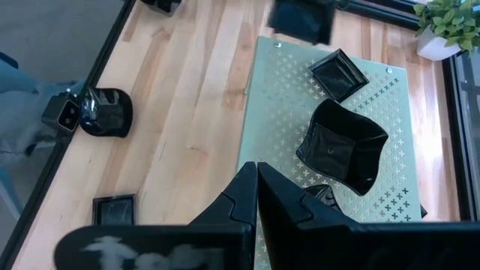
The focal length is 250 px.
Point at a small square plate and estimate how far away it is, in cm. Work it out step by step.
Pixel: (114, 208)
Endpoints: (92, 210), (134, 210)
Apparent span = 134 - 92 = 42 px
Physical span ≈ 6.1 cm
Distance from the camera = focal length × physical span / apparent span = 250 × 6.1 / 42 = 36.3 cm
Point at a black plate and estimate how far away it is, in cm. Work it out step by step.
Pixel: (339, 76)
Endpoints: (324, 58), (353, 92)
Apparent span = √((353 - 324)² + (92 - 58)²) = 45 px
Physical span ≈ 6.0 cm
Distance from the camera = focal length × physical span / apparent span = 250 × 6.0 / 45 = 33.3 cm
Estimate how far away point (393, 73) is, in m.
0.357
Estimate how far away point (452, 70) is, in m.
0.560
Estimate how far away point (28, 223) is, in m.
0.360
